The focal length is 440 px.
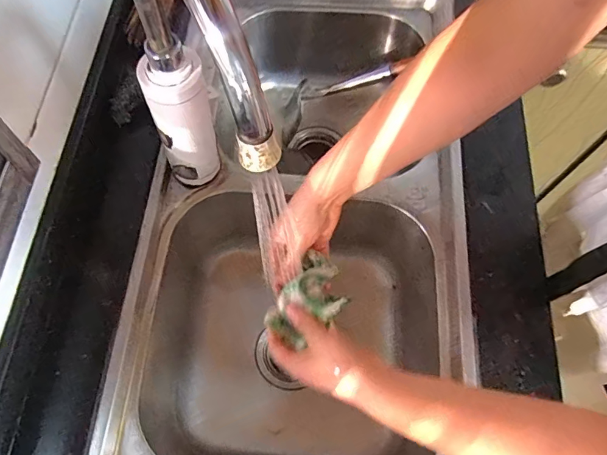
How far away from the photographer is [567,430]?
1.073ft

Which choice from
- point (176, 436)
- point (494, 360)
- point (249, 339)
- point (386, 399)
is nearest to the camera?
point (386, 399)

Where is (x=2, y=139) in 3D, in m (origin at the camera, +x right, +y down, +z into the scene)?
(-0.296, -0.087, 0.420)

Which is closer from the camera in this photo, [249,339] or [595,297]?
[595,297]

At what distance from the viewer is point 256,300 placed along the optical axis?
73.5 centimetres

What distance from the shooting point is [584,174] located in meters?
1.078

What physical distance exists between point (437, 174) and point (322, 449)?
40.2 centimetres

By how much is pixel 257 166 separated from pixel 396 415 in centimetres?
24.1

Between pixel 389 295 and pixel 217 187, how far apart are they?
312 millimetres

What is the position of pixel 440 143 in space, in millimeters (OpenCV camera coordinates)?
(138, -84, 469)

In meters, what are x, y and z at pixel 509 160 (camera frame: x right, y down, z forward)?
(0.253, -0.081, 0.577)

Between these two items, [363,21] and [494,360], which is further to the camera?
[363,21]

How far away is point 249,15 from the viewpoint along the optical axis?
72.5 cm

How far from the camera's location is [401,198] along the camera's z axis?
592 mm

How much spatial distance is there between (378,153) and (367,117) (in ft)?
0.129

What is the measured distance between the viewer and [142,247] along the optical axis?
53.0 cm

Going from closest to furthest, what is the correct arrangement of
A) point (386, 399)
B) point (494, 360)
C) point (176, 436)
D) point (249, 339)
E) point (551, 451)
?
point (551, 451) < point (386, 399) < point (494, 360) < point (176, 436) < point (249, 339)

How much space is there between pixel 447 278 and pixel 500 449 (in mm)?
242

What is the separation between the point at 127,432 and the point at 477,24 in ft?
1.704

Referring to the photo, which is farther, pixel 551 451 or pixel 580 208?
pixel 580 208

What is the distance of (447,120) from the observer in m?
0.449

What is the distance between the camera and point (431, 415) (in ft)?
1.187

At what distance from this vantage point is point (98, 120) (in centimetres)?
56.7
